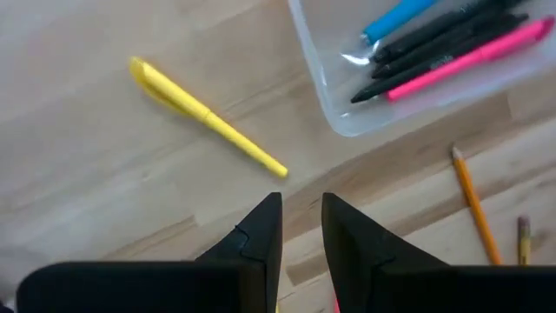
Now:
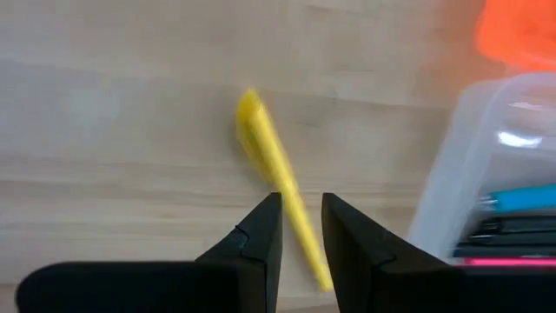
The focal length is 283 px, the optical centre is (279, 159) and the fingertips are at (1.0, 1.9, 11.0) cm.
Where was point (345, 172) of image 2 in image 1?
[241, 82]
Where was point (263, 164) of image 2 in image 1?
[177, 106]
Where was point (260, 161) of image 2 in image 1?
[171, 104]
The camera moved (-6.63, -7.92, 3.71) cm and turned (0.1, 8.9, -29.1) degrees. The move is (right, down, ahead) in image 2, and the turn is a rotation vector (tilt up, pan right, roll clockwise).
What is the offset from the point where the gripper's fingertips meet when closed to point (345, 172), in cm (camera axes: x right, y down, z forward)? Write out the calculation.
In image 1: (241, 82)
Lens distortion: small
Without the rotation = (241, 82) rotated by (-0.1, -8.9, 29.1) degrees = (241, 61)
Disparity in y = 61 - 172 = -111 px
Pixels from centre = 61 - 159 = -98 px
Depth = (focal length · move down - pixels from centre · move ahead) / disparity = (283 · (-7.92) - (-98) · 3.71) / (-111) = (-2241.36 - (-363.58)) / (-111) = -1877.78 / (-111) = 16.9 cm
Right of the camera = (x - centre x) · depth / focal length = (345 - 279) · 16.9 / 283 = 3.9 cm
Down from the camera = (y - centre y) · depth / focal length = (172 - 159) · 16.9 / 283 = 0.8 cm
Offset = (right, down, depth) - fingertips = (3.9, 0.8, 16.9) - (1.0, 1.9, 11.0) = (2.9, -1.1, 5.9) cm
Between the fingers? no
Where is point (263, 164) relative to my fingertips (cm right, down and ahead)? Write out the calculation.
In image 1: (177, 106)
Lens distortion: small
Without the rotation = (177, 106) rotated by (-0.1, -8.9, 29.1) degrees = (168, 46)
Disparity in y = 46 - 164 = -118 px
Pixels from centre = 46 - 159 = -113 px
Depth = (focal length · move down - pixels from centre · move ahead) / disparity = (283 · (-7.92) - (-113) · 3.71) / (-118) = (-2241.36 - (-419.23)) / (-118) = -1822.13 / (-118) = 15.4 cm
Right of the camera = (x - centre x) · depth / focal length = (263 - 279) · 15.4 / 283 = -0.9 cm
Down from the camera = (y - centre y) · depth / focal length = (164 - 159) · 15.4 / 283 = 0.3 cm
Offset = (right, down, depth) - fingertips = (-0.9, 0.3, 15.4) - (1.0, 1.9, 11.0) = (-1.9, -1.6, 4.4) cm
Between the fingers? no
